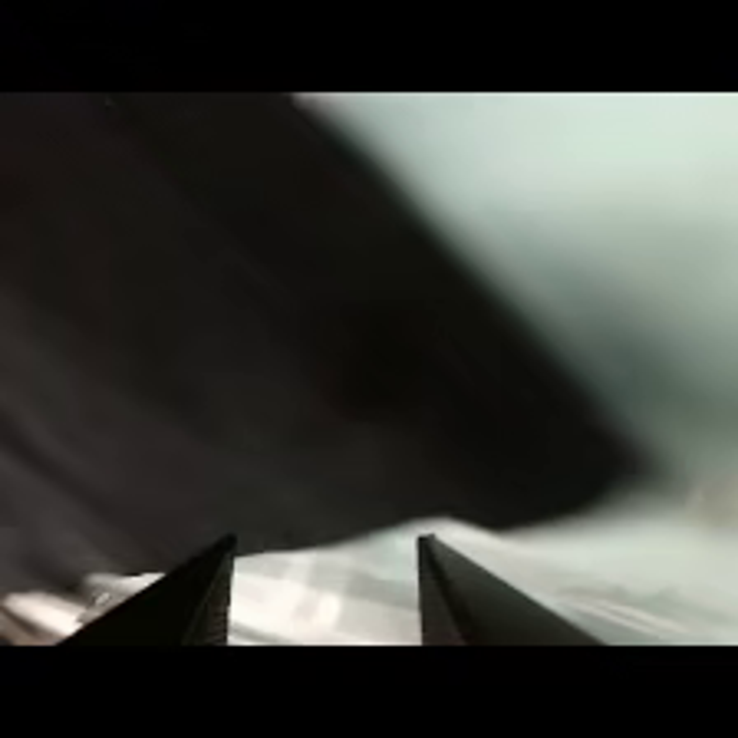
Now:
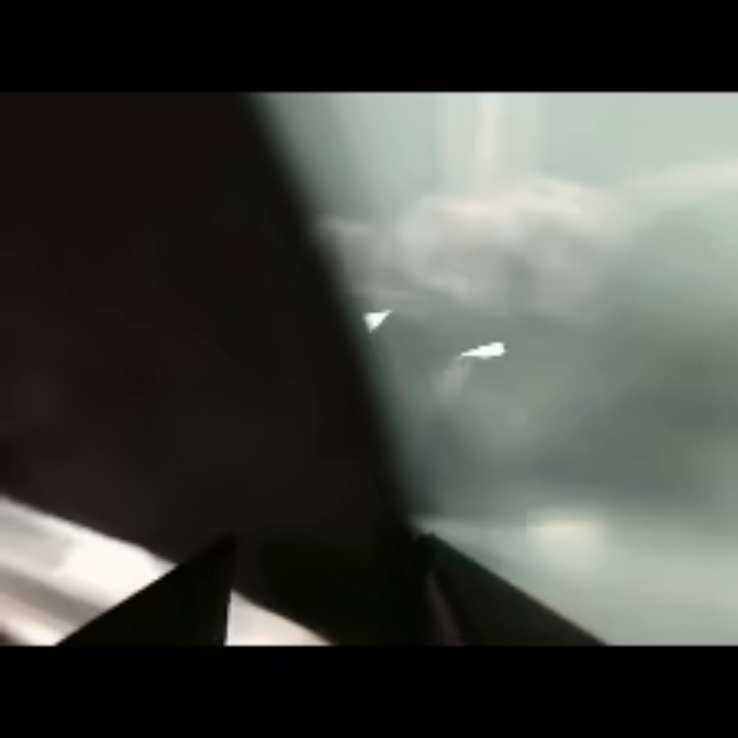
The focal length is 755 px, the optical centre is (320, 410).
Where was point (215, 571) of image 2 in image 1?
on the gripper
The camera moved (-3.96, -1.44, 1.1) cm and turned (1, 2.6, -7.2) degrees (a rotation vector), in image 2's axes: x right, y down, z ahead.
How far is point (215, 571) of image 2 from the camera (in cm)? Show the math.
In image 1: it moves with the camera, so can't triangulate
Estimated depth: about 16.8 cm
